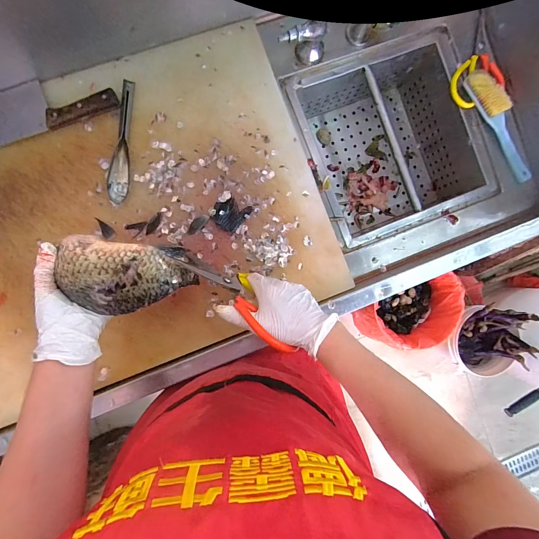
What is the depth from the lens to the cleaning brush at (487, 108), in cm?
56.0
